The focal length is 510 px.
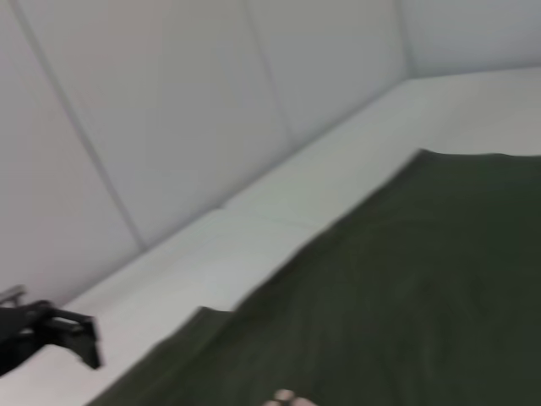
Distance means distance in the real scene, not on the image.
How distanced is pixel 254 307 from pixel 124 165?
39.7 centimetres

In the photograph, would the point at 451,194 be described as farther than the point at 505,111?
No

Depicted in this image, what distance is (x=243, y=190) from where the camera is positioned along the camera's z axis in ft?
3.31

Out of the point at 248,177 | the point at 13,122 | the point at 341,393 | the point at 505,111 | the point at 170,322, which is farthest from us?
the point at 248,177

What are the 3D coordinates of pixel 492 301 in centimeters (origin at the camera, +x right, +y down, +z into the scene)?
(21.0, 9.3, 50.0)

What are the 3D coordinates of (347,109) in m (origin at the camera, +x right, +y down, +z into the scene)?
(0.164, -0.217, 1.163)

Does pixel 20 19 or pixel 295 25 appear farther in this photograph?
pixel 295 25

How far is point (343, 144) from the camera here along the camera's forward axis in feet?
3.40

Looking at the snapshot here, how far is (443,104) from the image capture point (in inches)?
40.37

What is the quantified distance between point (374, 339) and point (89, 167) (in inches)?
22.26

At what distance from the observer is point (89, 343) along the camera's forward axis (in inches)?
17.21

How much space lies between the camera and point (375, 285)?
0.59 m

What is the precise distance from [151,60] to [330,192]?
1.254ft

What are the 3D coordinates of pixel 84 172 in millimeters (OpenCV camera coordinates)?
(-315, -55, 848)

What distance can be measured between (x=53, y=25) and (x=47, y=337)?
54.2 centimetres

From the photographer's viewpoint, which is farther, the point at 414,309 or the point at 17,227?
the point at 17,227

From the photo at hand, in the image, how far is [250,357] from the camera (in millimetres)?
553

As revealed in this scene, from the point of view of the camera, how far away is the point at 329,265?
0.66 metres

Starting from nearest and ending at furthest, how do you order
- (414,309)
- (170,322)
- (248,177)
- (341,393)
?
(341,393), (414,309), (170,322), (248,177)

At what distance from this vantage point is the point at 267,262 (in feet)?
2.38

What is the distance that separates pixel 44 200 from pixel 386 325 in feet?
1.89

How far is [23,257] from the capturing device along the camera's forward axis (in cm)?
81.1

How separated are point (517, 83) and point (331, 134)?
37.2 cm
